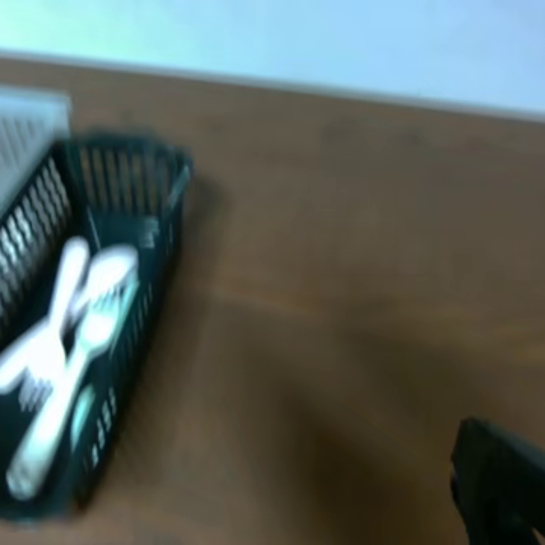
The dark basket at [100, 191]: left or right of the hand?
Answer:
left
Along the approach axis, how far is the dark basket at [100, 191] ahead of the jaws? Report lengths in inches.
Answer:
14.4 inches
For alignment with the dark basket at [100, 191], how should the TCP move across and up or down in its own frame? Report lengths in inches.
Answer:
left 4.4 inches, down 2.0 inches
